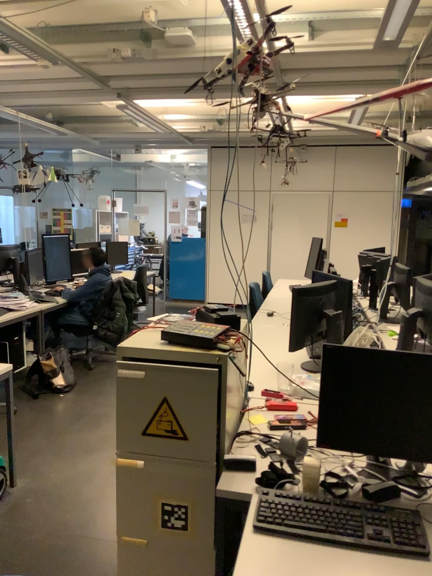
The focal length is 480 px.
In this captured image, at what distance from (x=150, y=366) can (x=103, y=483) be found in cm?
149

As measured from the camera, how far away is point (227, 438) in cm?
181

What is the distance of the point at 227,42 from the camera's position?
3.68 metres

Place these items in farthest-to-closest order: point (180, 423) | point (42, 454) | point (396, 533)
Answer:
point (42, 454) > point (180, 423) > point (396, 533)

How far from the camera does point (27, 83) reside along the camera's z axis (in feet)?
14.5

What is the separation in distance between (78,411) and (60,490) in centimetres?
114

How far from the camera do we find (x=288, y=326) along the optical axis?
8.53 feet

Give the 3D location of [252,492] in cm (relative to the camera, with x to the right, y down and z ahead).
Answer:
(11, 62, 141)

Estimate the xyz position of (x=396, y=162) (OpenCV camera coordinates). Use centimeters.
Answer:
(127, -84, 336)

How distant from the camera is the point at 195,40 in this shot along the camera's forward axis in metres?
3.73

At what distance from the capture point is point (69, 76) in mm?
4262

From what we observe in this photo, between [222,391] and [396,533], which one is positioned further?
[222,391]

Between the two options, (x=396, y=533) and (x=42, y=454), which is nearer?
(x=396, y=533)

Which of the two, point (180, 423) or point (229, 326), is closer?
point (180, 423)

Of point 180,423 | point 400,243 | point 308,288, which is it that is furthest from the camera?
point 400,243

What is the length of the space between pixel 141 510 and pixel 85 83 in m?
3.95

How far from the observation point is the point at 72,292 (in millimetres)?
4867

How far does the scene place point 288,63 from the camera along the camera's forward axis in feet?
12.0

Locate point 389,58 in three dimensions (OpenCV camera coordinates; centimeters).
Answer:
(132, -169, 360)

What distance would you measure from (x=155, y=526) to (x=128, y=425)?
396 millimetres

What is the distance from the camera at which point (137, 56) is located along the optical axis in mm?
3926

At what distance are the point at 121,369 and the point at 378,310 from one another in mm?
2951

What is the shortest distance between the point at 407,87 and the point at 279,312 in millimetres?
1245
